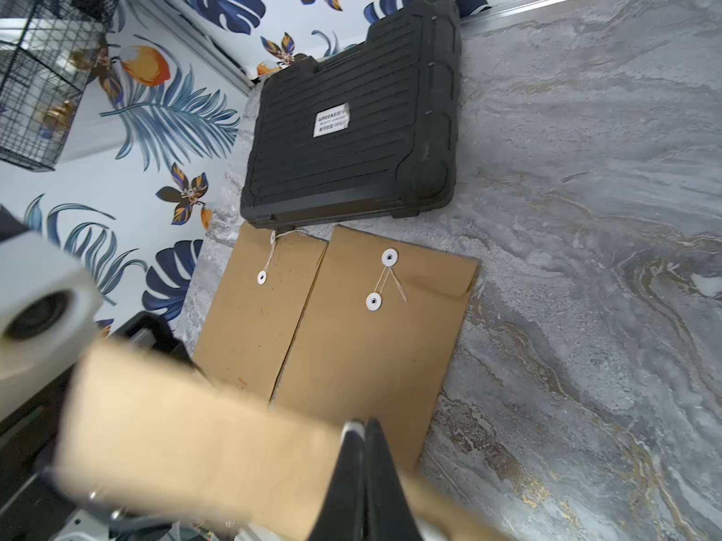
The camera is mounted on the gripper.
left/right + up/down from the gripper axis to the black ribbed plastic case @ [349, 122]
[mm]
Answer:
To face the black ribbed plastic case @ [349, 122] head-on, the hand should translate 28 mm left and 64 mm up.
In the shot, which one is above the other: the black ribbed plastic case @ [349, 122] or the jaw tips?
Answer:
In the shot, the black ribbed plastic case @ [349, 122] is above the jaw tips.
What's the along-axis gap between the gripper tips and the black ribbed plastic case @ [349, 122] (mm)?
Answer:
The remaining forward travel before the fingers are even with the black ribbed plastic case @ [349, 122] is 412 mm.
